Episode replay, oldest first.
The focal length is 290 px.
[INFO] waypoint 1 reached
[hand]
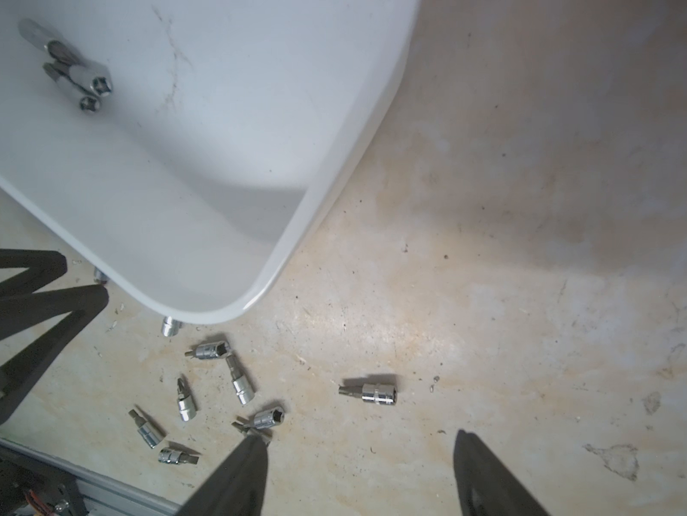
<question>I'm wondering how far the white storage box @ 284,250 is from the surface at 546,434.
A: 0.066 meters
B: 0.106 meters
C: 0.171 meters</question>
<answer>C</answer>
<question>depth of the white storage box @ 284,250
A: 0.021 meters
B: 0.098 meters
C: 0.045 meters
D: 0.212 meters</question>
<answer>B</answer>
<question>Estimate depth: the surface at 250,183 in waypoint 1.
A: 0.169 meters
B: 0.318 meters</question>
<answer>A</answer>
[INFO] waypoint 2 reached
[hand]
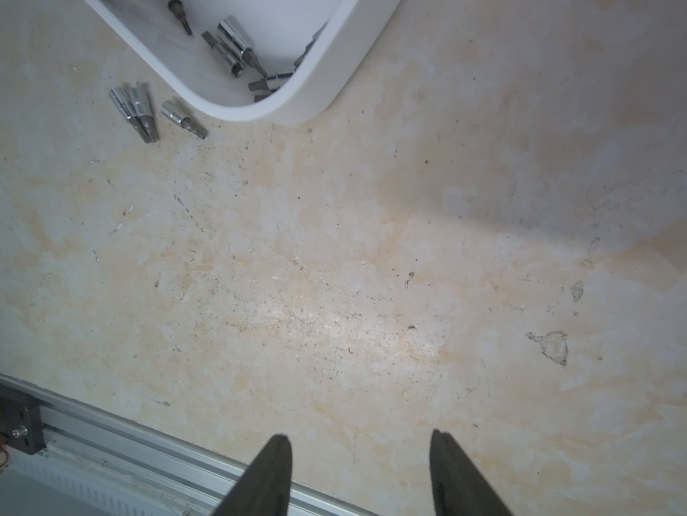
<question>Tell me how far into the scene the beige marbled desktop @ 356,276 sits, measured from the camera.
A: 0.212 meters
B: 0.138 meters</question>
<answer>A</answer>
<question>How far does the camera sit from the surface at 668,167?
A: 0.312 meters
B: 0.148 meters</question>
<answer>B</answer>
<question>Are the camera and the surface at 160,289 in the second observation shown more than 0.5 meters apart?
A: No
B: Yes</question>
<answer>A</answer>
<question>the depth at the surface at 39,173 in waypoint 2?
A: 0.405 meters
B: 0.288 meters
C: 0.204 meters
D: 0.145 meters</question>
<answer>B</answer>
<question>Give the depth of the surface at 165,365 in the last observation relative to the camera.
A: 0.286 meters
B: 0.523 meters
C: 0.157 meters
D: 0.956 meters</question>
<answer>A</answer>
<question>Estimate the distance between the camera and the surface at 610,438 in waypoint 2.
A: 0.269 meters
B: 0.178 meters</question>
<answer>B</answer>
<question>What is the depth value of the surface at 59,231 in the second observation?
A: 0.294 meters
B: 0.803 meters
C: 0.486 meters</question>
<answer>A</answer>
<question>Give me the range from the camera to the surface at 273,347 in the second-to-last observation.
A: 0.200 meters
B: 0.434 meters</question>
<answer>A</answer>
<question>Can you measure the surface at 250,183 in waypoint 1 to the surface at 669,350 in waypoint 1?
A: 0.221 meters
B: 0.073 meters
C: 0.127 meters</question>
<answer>A</answer>
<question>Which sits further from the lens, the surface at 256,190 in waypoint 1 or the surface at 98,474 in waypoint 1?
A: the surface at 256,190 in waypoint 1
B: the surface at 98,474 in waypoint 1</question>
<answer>B</answer>
